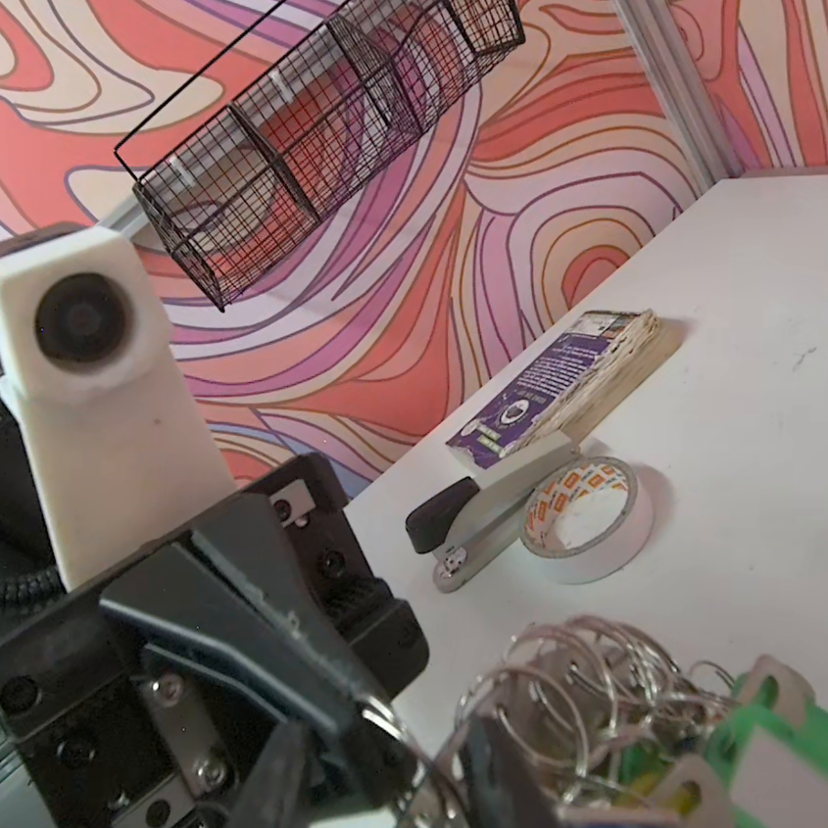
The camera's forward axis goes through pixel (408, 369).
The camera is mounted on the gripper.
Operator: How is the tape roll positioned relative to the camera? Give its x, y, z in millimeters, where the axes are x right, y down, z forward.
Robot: (149, 85, 467)
